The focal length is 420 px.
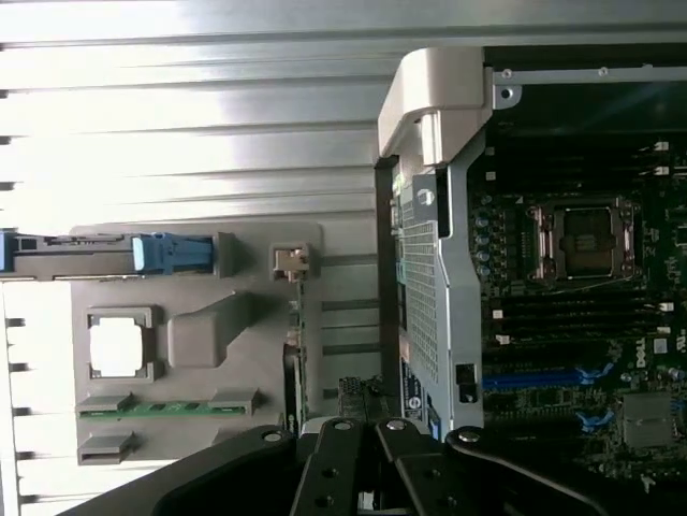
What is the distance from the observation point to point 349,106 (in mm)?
370

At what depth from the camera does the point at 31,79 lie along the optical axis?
364 mm

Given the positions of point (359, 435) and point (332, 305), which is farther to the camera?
point (332, 305)

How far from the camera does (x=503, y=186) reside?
35.8 cm

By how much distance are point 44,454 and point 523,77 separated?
47.5 centimetres

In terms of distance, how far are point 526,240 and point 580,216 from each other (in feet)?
0.17

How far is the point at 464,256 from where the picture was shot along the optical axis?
0.22 meters

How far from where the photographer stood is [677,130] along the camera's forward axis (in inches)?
14.10

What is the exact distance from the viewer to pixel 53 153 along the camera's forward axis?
0.37 meters

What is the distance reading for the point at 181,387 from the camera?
370mm

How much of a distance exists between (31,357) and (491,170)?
1.416 feet

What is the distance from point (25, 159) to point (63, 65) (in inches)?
3.51

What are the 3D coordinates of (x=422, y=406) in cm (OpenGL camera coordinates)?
(6.9, -12.4, -36.4)

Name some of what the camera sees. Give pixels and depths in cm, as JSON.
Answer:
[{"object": "gpu", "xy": [291, 371], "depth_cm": 29.7}]

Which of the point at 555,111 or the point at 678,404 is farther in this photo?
the point at 678,404

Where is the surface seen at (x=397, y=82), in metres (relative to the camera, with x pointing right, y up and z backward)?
(0.030, 0.099, -0.230)

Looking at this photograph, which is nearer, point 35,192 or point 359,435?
point 359,435

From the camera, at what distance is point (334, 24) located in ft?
1.20
